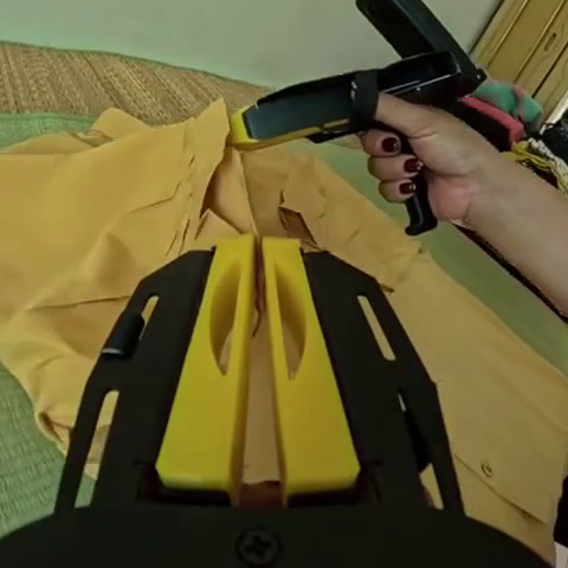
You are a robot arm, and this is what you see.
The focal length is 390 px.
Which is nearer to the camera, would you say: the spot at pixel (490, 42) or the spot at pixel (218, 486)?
the spot at pixel (218, 486)
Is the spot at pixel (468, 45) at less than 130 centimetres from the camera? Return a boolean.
false
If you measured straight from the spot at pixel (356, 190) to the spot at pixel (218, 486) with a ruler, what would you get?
76.1 centimetres
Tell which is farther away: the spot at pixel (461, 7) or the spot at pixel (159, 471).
the spot at pixel (461, 7)
